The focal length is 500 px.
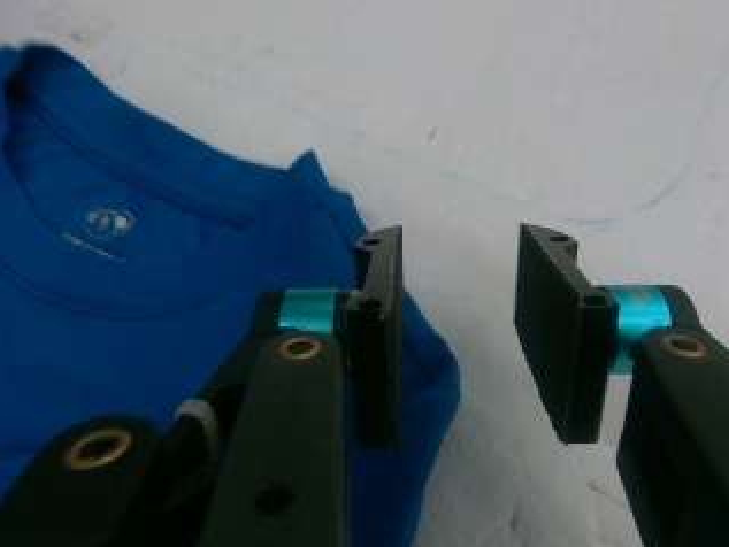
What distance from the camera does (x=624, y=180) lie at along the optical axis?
0.14m

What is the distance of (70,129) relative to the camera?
0.18 meters

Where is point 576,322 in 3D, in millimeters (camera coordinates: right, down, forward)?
(33, 8, 74)

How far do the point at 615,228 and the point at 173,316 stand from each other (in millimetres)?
126

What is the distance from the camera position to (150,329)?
141mm

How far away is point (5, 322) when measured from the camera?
150mm

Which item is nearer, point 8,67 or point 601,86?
point 601,86

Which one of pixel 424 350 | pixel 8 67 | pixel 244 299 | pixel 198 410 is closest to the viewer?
pixel 198 410

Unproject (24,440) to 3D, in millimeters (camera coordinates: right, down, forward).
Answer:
(-85, 42, 133)

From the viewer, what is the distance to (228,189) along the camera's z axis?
0.519 feet

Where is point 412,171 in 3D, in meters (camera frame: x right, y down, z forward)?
(0.015, -0.032, 0.157)

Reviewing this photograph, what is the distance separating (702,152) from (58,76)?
0.22 meters

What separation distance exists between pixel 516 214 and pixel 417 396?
2.62 inches

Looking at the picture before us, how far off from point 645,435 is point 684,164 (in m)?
0.11

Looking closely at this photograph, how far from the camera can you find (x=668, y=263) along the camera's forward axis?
0.13 m

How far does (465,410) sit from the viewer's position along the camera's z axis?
12.0 centimetres

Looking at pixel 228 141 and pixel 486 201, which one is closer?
pixel 486 201

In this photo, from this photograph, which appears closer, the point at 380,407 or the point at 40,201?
the point at 380,407

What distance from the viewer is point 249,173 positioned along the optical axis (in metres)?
0.16

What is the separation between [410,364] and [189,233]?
81 mm

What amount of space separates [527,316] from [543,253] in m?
0.01

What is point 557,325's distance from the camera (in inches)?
3.25

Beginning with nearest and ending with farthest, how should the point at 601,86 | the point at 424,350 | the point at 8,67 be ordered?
1. the point at 424,350
2. the point at 601,86
3. the point at 8,67
